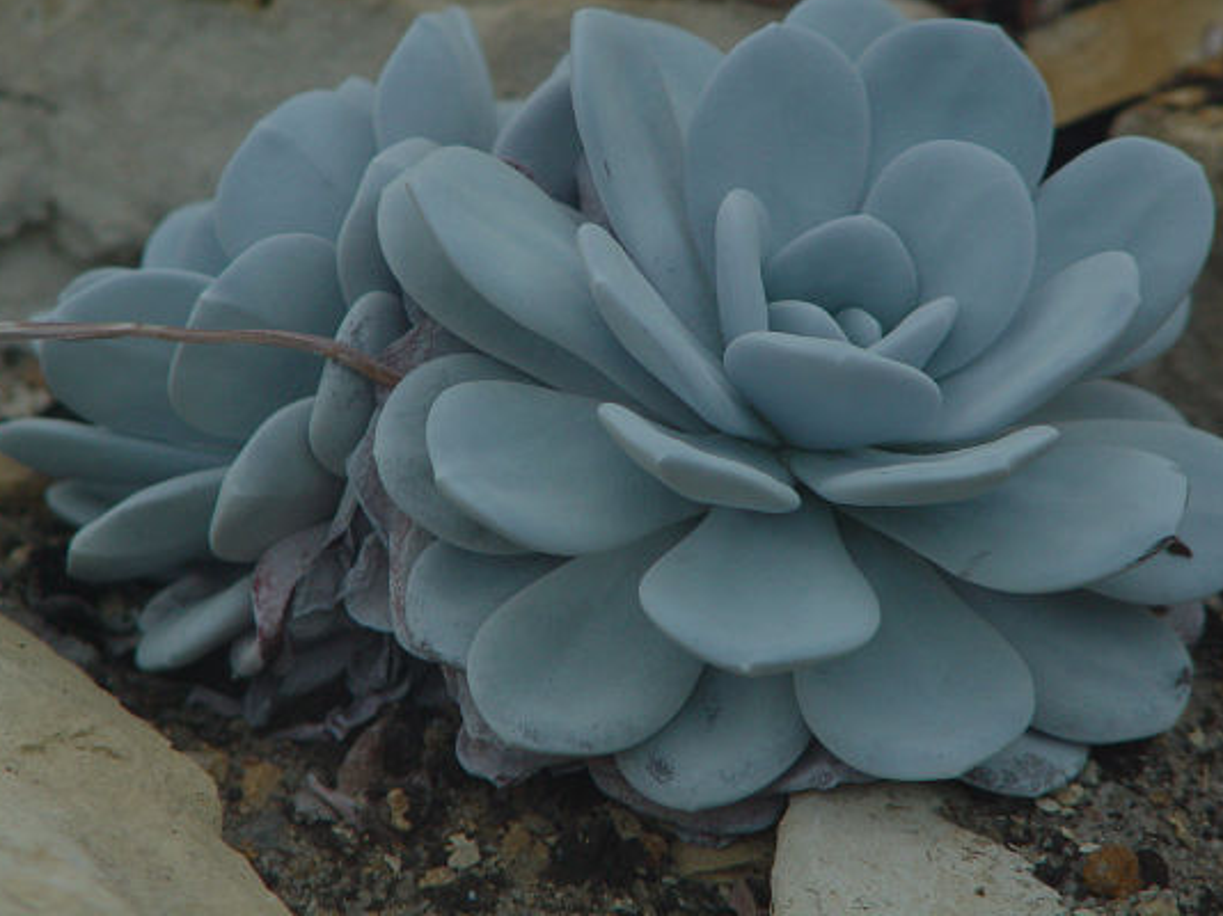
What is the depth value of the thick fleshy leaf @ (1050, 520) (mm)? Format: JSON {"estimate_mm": 338}
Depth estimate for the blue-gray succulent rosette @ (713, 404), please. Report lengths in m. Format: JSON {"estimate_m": 0.333}
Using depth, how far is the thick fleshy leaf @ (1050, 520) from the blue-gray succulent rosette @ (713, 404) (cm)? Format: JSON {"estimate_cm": 5.7}
